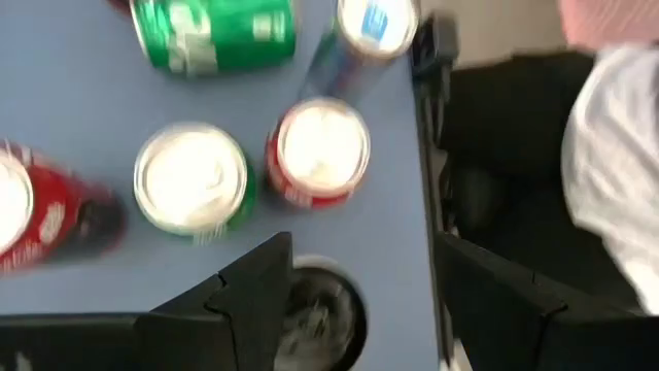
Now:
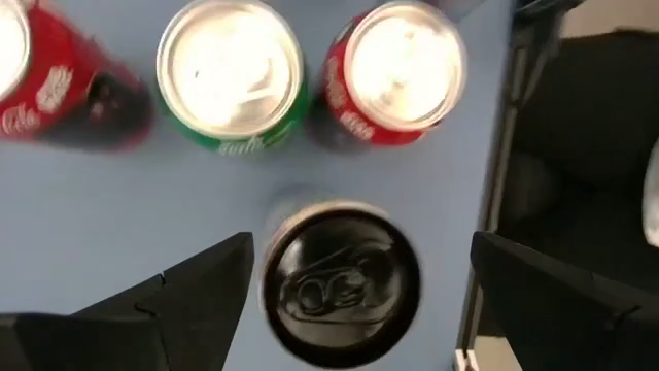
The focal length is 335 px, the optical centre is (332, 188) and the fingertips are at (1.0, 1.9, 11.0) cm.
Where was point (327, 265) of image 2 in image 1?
[294, 311]
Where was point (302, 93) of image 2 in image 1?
[250, 183]
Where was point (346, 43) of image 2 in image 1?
[277, 138]
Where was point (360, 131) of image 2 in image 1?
[302, 202]
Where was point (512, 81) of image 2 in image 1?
[426, 121]
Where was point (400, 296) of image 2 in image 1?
[353, 323]
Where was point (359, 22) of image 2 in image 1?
[283, 121]
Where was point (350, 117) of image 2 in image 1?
[291, 194]
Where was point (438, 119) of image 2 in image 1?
[360, 177]
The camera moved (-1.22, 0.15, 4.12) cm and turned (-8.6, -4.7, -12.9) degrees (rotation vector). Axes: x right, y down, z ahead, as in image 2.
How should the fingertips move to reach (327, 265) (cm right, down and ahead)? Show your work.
Match in image 1: (294, 311)
Lens distortion: small
With the camera's turn undone = (294, 311) rotated by (8.6, 4.7, 12.9) degrees = (303, 248)
Disparity in x = 303 - 327 = -24 px
Pixels from centre = 303 - 332 = -29 px
Depth = (focal length * move right - pixels from centre * move ahead) / disparity = (335 * (-1.22) - (-29) * 4.12) / (-24) = (-408.7 - (-119.48)) / (-24) = -289.22 / (-24) = 12.1 cm
Right of the camera = (x - centre x) * depth / focal length = (327 - 332) * 12.1 / 335 = -0.2 cm
Down from the camera = (y - centre y) * depth / focal length = (265 - 188) * 12.1 / 335 = 2.8 cm
Offset = (right, down, depth) - fingertips = (-0.2, 2.8, 12.1) - (1.0, 1.9, 11.0) = (-1.2, 0.9, 1.1) cm
Between the fingers? maybe
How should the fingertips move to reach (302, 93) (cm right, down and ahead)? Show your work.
Match in image 1: (250, 183)
Lens distortion: small
With the camera's turn undone = (250, 183) rotated by (8.6, 4.7, 12.9) degrees = (286, 118)
Disparity in y = 118 - 93 = 25 px
Pixels from centre = 118 - 188 = -70 px
Depth = (focal length * move down - pixels from centre * move ahead) / disparity = (335 * 0.15 - (-70) * 4.12) / 25 = (50.25 - (-288.4)) / 25 = 338.65 / 25 = 13.5 cm
Right of the camera = (x - centre x) * depth / focal length = (302 - 332) * 13.5 / 335 = -1.2 cm
Down from the camera = (y - centre y) * depth / focal length = (93 - 188) * 13.5 / 335 = -3.8 cm
Offset = (right, down, depth) - fingertips = (-1.2, -3.8, 13.5) - (1.0, 1.9, 11.0) = (-2.2, -5.7, 2.5) cm
Between the fingers? no
